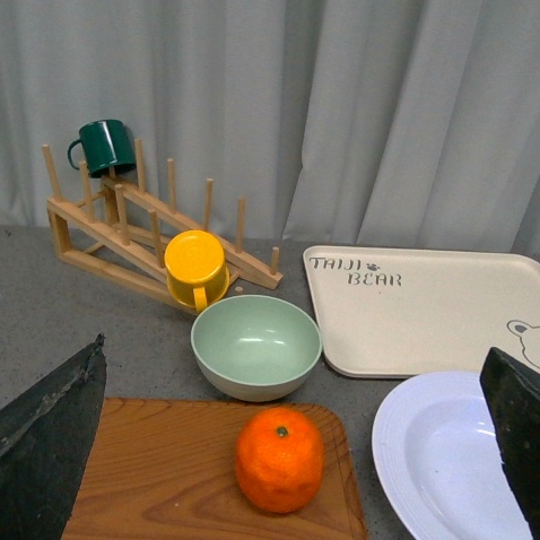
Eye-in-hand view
the orange at pixel (279,459) width estimate:
6.8 cm
Distance (the orange at pixel (279,459), the plate at pixel (441,463)):
18.1 cm
